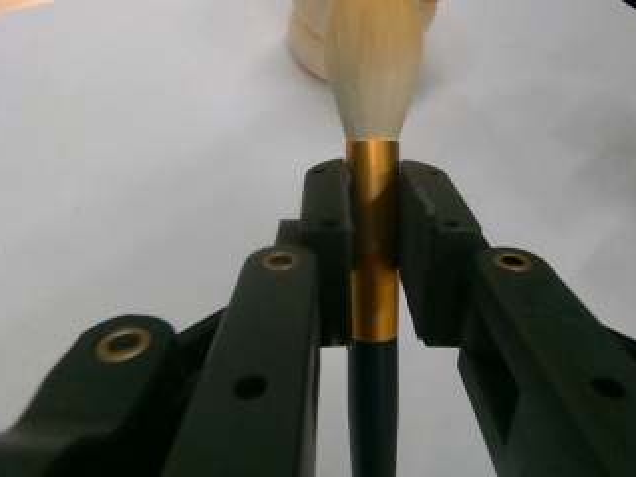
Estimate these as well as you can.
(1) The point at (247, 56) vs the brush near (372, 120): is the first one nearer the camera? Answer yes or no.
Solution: No.
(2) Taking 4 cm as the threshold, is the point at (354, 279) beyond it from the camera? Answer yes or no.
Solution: Yes.
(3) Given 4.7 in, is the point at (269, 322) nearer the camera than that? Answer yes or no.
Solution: Yes.
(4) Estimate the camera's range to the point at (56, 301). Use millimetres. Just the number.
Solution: 227
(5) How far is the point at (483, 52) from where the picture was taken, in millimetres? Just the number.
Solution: 361
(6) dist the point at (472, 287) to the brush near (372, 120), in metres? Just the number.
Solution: 0.041
